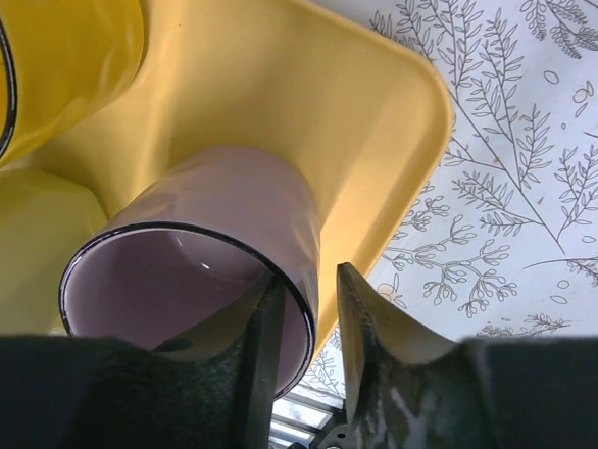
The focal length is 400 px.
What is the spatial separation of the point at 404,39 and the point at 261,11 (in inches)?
2.38

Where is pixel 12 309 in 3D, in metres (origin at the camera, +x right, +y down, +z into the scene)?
(-0.098, 0.029, 0.139)

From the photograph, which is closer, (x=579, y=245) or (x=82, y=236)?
(x=82, y=236)

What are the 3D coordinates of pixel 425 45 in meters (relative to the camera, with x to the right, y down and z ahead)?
(0.053, -0.076, 0.166)

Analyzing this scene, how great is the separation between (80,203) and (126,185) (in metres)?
0.025

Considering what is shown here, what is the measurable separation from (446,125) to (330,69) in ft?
0.184

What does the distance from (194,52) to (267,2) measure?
38 millimetres

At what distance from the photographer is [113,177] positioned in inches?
8.14

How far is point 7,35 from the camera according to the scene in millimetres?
94

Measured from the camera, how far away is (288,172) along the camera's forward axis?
184 mm

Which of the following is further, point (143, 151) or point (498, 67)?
point (143, 151)

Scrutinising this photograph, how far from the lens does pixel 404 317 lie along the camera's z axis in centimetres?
9.3

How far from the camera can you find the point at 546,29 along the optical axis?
158 millimetres

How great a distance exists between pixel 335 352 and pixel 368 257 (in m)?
0.084

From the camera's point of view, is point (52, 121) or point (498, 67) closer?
point (52, 121)

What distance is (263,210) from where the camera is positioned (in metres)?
0.137

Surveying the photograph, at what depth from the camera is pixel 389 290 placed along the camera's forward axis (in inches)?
9.16

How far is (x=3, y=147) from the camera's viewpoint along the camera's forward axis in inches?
4.24

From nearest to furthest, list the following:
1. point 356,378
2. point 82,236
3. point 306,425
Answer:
point 356,378 → point 82,236 → point 306,425

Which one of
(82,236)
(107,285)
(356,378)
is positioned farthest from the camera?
(82,236)

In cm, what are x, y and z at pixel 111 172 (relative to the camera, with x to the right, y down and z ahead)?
(-9.5, -2.6, 20.6)

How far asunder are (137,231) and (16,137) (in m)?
0.039

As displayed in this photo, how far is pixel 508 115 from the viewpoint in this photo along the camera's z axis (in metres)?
0.177
